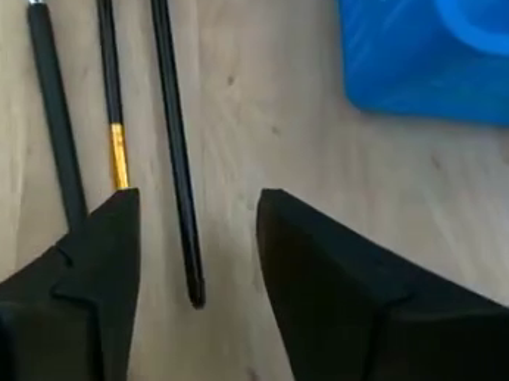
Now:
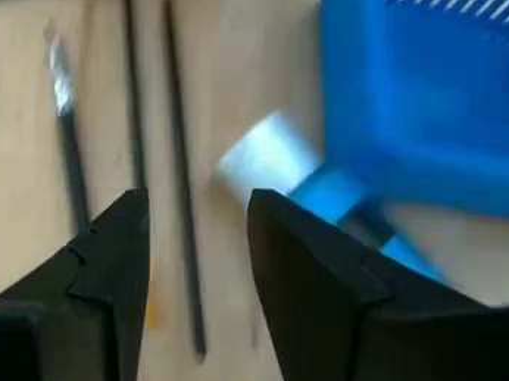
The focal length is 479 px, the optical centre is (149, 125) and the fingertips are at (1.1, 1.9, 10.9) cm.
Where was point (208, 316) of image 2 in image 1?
[202, 251]
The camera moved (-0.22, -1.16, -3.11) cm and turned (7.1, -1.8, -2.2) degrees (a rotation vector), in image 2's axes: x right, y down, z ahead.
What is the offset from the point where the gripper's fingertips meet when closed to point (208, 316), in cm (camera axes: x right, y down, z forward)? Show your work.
Same point in image 1: (202, 251)
Lens distortion: small
Corrected for the turn = (202, 251) rotated by (-7.1, 1.8, 2.2) degrees = (214, 320)
Parallax in x = 214 − 208 = 6 px, too small to triangulate
Depth by eye ≈ 14.3 cm
Right of the camera = (x − centre x) × depth ÷ focal length = (208 − 149) × 14.3 ÷ 479 = 1.8 cm
Down from the camera = (y − centre y) × depth ÷ focal length = (316 − 125) × 14.3 ÷ 479 = 5.7 cm
Offset = (right, down, depth) − fingertips = (1.8, 5.7, 14.3) − (1.1, 1.9, 10.9) = (0.7, 3.8, 3.4) cm
Between the fingers? no
